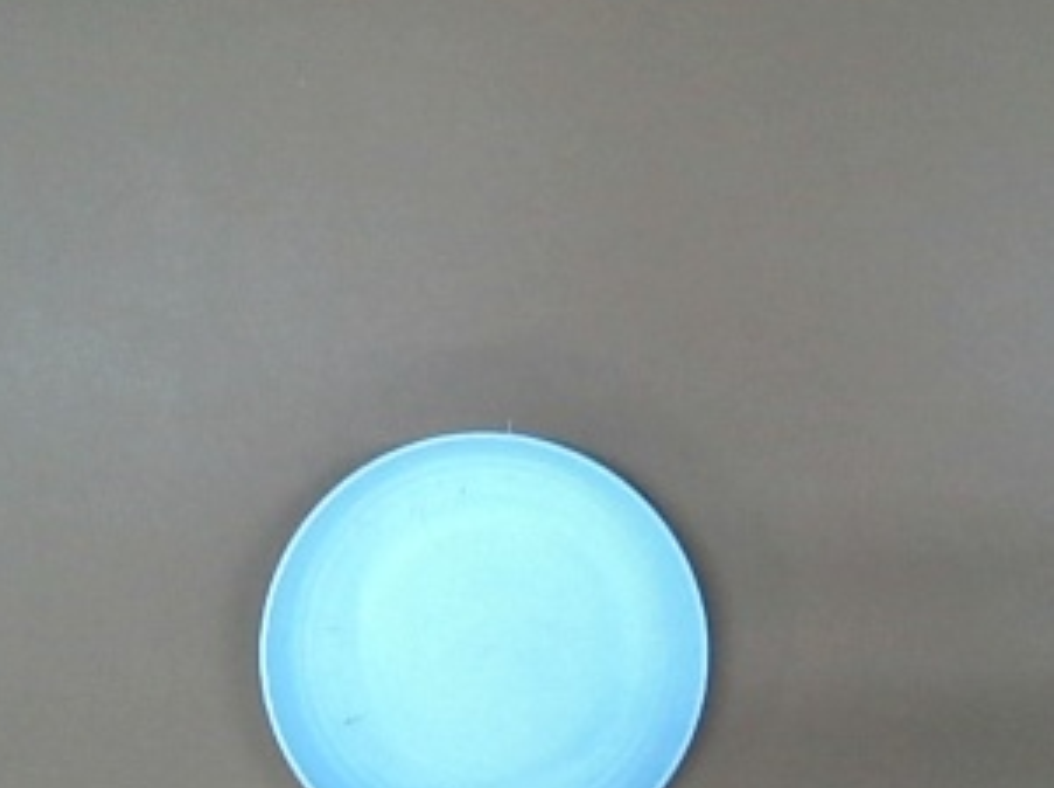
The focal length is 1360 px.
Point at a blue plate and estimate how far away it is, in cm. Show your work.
Pixel: (481, 628)
Endpoints: (260, 654), (705, 654)
Size in pixels = 705 - 260 = 445 px
Physical size ≈ 19.8 cm
Depth = focal length · physical size / size in pixels = 1360 · 19.8 / 445 = 60.5 cm
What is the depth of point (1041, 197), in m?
0.62
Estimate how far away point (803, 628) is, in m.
0.63
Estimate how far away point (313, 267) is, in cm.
61.3
